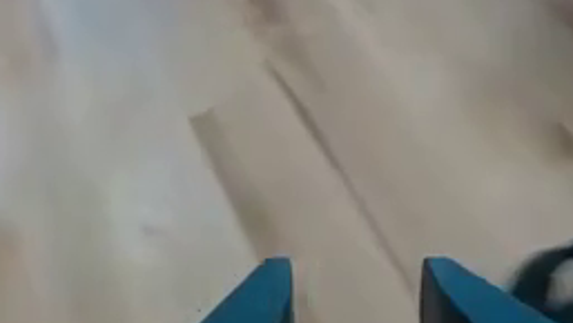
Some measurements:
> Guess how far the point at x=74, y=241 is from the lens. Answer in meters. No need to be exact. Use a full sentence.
The distance between the lens and the point at x=74, y=241 is 0.31 meters.
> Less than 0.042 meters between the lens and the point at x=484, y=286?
no
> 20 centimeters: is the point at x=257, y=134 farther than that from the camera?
yes
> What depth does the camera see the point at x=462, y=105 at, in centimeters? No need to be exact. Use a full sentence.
Measured from the camera, the point at x=462, y=105 is 30 centimeters away.
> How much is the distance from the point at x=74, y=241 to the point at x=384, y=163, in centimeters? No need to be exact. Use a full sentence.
The Euclidean distance from the point at x=74, y=241 to the point at x=384, y=163 measures 13 centimeters.
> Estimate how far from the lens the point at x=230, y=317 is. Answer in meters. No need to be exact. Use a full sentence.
The camera is separated from the point at x=230, y=317 by 0.09 meters.
